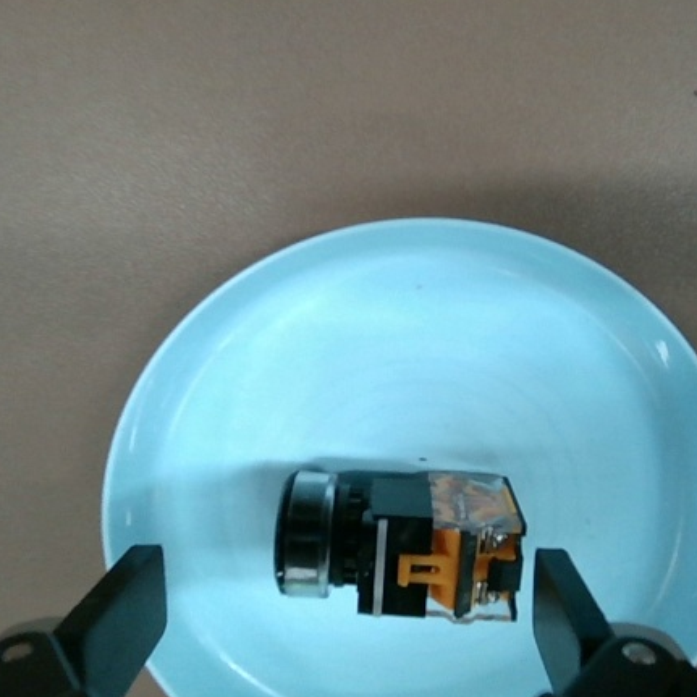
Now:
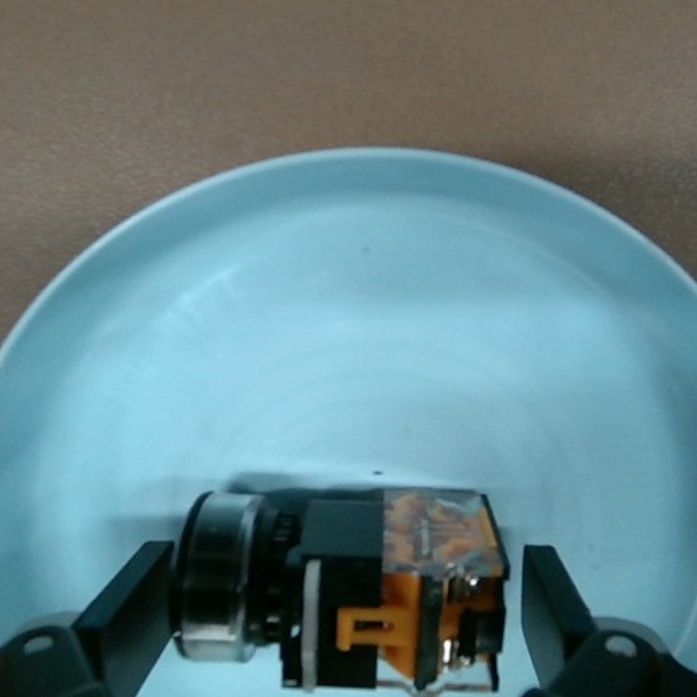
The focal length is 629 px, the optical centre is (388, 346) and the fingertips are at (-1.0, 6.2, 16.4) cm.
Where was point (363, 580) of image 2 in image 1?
[418, 534]
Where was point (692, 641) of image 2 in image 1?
[667, 596]
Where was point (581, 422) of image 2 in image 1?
[581, 422]
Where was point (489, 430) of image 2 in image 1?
[509, 427]
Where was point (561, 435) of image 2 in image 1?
[566, 433]
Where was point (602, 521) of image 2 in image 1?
[597, 500]
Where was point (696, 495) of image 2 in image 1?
[670, 482]
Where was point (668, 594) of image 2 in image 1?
[649, 560]
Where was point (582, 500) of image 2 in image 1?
[582, 482]
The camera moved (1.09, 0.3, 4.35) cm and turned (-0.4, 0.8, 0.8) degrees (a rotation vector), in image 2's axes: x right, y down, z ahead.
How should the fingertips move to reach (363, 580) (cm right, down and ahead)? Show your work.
In image 1: (418, 534)
Lens distortion: small
Corrected for the turn = (418, 534) rotated by (0.4, -0.8, -0.8) degrees = (412, 529)
Parallax in y = 529 - 580 = -51 px
Pixels from centre = 529 - 346 = 183 px
Depth = (focal length * move down - pixels from centre * move ahead) / parallax = (629 * 0.3 - 183 * 4.35) / (-51) = (188.7 - 796.05) / (-51) = -607.35 / (-51) = 11.9 cm
Right of the camera = (x - centre x) * depth / focal length = (363 - 388) * 11.9 / 629 = -0.5 cm
Down from the camera = (y - centre y) * depth / focal length = (580 - 346) * 11.9 / 629 = 4.4 cm
Offset = (right, down, depth) - fingertips = (-0.5, 4.4, 11.9) - (-1.0, 6.2, 16.4) = (0.5, -1.8, -4.5) cm
Between the fingers? no
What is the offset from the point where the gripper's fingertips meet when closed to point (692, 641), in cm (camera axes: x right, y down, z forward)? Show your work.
In image 1: (667, 596)
Lens distortion: small
Corrected for the turn = (667, 596) rotated by (0.4, -0.8, -0.8) degrees = (659, 586)
Parallax in y = 586 - 641 = -55 px
Pixels from centre = 586 - 346 = 240 px
Depth = (focal length * move down - pixels from centre * move ahead) / parallax = (629 * 0.3 - 240 * 4.35) / (-55) = (188.7 - 1044) / (-55) = -855.3 / (-55) = 15.6 cm
Right of the camera ≈ 7.6 cm
Down from the camera ≈ 7.4 cm
Offset = (right, down, depth) - fingertips = (7.6, 7.4, 15.6) - (-1.0, 6.2, 16.4) = (8.6, 1.2, -0.8) cm
Between the fingers? no
